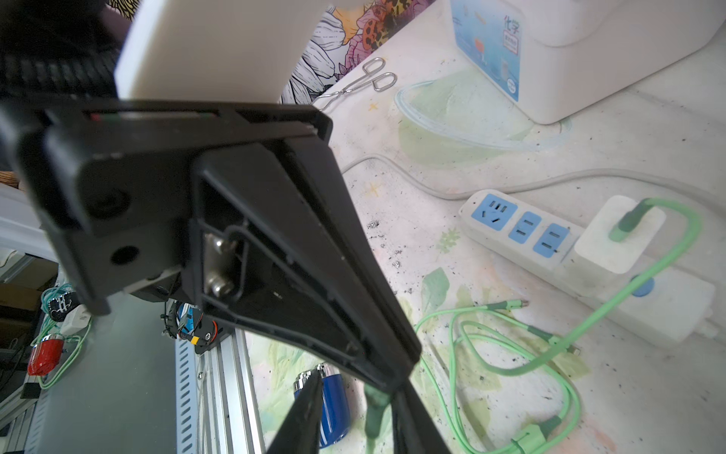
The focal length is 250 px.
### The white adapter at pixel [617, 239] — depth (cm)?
17.4 cm.

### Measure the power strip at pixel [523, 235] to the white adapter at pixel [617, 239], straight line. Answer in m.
0.080 m.

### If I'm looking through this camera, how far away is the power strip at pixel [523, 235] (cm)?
25.4 cm.

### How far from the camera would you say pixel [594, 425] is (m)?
0.201 m.

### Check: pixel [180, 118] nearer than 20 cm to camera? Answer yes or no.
Yes.

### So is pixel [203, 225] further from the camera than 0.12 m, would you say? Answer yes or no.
No.

